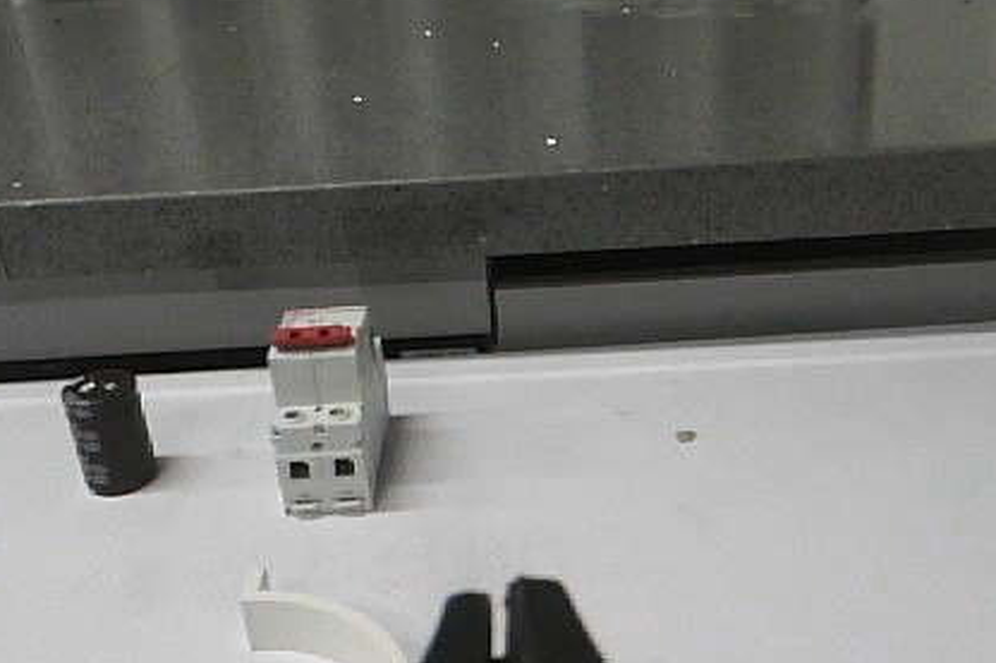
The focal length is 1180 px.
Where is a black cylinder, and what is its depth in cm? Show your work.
Position in the image: (104, 408)
Edge pixels: (94, 372), (124, 493)
Size in the image = sqrt((124 - 94)**2 + (493 - 372)**2) = 125 px
True size ~ 5.3 cm
Depth = focal length * true size / size in the image = 1180 * 5.3 / 125 = 50.0 cm
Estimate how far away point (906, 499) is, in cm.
45.6
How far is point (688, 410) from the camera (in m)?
0.53
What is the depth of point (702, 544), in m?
0.44
